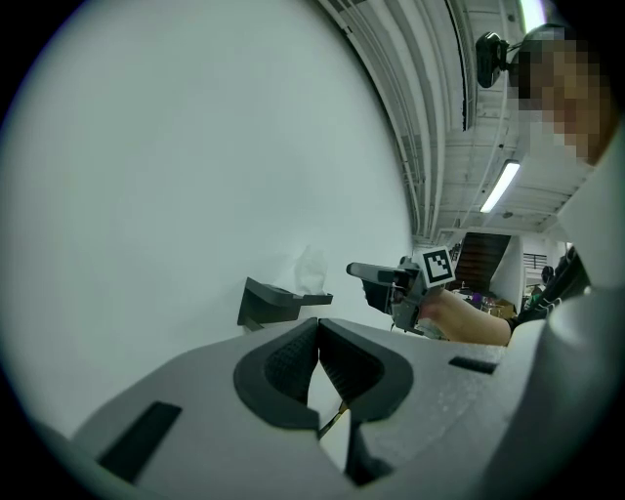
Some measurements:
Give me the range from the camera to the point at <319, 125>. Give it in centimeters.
37.4 cm
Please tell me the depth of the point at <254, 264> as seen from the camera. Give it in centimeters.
27.0 cm
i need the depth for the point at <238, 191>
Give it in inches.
9.1 in
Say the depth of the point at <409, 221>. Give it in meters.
2.404 m
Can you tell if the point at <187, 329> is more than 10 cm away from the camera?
yes
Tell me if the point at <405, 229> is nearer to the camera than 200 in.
yes
